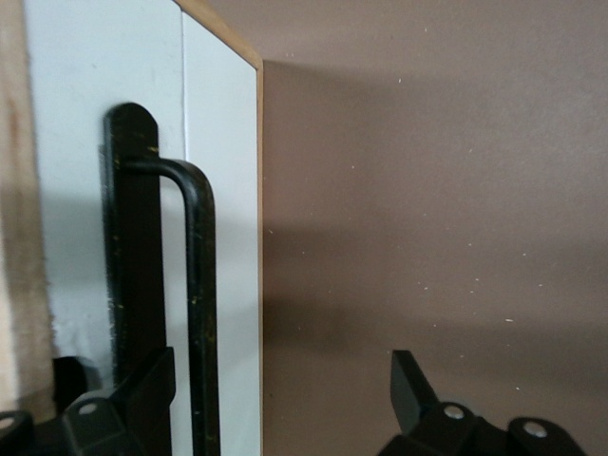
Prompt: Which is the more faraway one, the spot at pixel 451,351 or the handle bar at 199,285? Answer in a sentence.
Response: My answer is the spot at pixel 451,351.

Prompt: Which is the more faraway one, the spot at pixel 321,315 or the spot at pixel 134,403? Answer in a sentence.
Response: My answer is the spot at pixel 321,315.

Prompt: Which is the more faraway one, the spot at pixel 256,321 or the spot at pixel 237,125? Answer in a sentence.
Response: My answer is the spot at pixel 256,321.

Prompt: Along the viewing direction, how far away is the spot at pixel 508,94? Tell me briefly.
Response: Maybe 9.8 inches.

